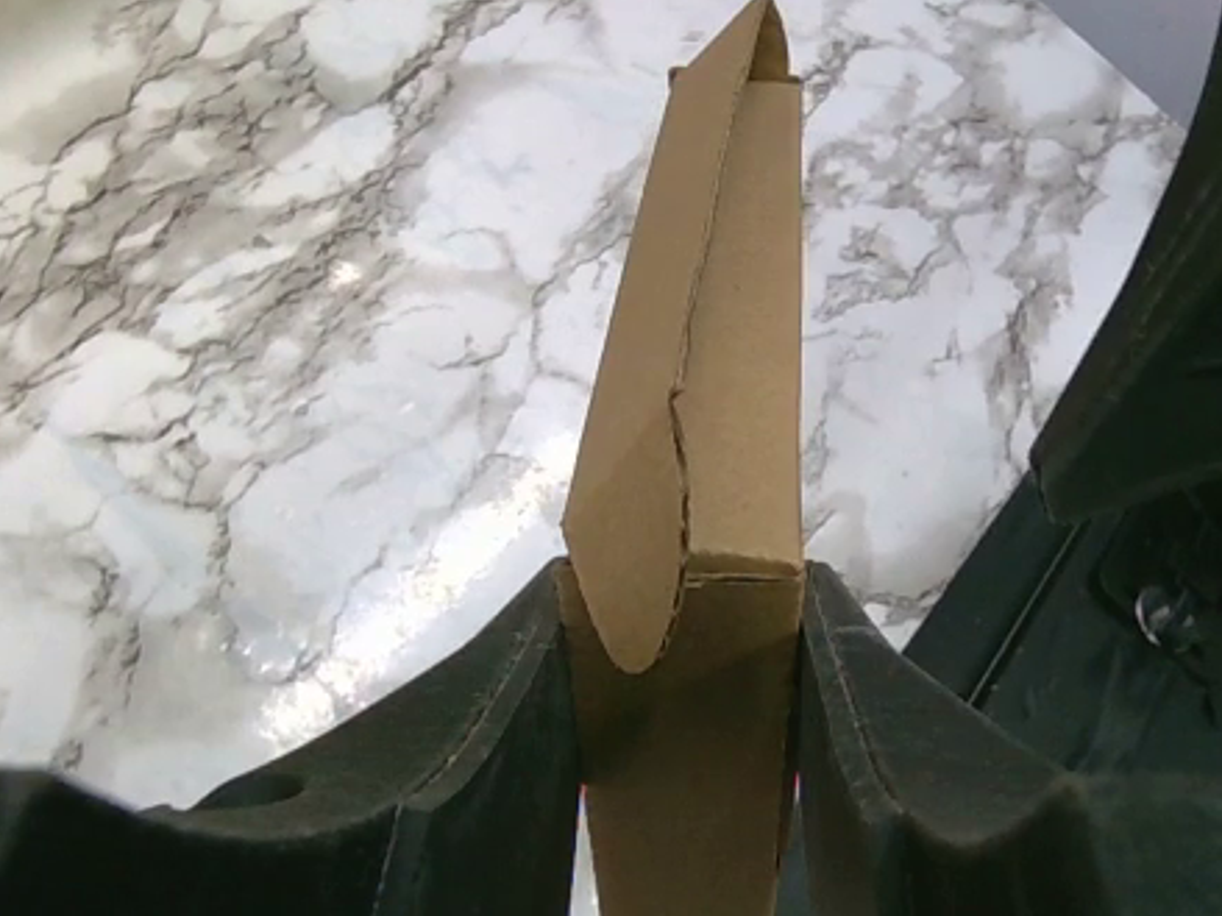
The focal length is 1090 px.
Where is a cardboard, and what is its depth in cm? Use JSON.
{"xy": [686, 577], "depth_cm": 11.2}
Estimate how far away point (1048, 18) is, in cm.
67.4
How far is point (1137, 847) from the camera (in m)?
0.033
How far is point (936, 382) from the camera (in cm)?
49.0
